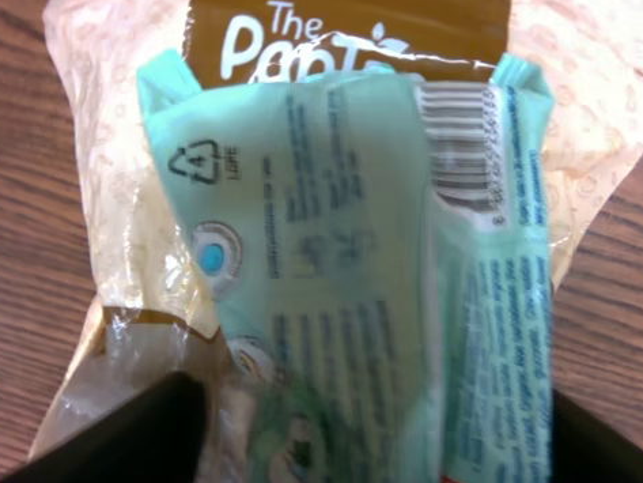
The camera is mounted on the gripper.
farthest of the point at (55,114) and the point at (439,59) - The point at (55,114)
estimated depth of the point at (511,189) - 8cm
the point at (286,251) distance to camera - 7cm
the point at (118,399) range from camera - 10cm
the point at (358,95) z-depth - 7cm
distance from camera to the point at (453,109) - 8cm
direct distance the point at (453,109)–the point at (511,189) - 2cm
